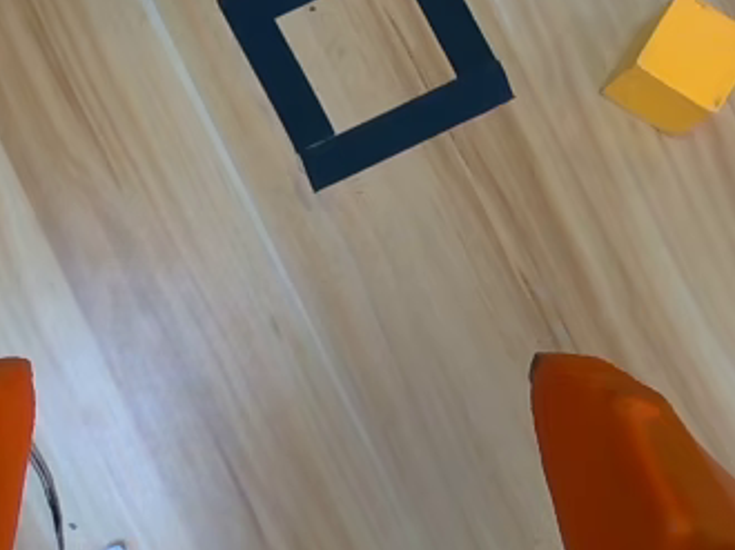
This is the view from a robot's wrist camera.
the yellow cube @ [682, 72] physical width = 0.043 m
